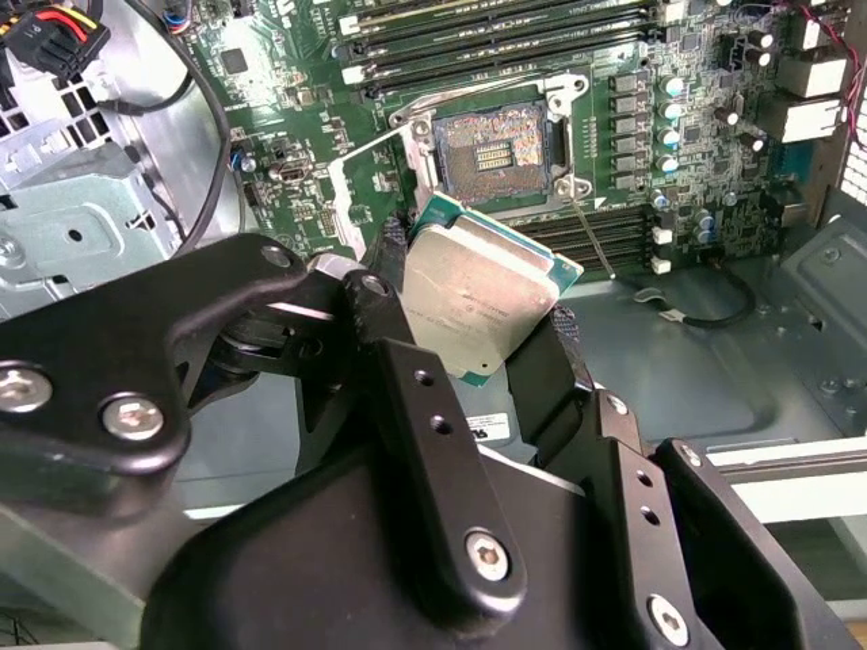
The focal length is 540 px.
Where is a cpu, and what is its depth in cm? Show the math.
Location: (476, 291)
Edges: (405, 260), (531, 328)
Apparent size = √((531 − 405)² + (328 − 260)²) = 143 px
Actual size ≈ 4.1 cm
Distance = focal length × actual size / apparent size = 540 × 4.1 / 143 = 15.5 cm
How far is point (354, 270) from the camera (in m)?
0.120
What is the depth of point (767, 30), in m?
0.249
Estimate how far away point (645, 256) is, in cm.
32.1
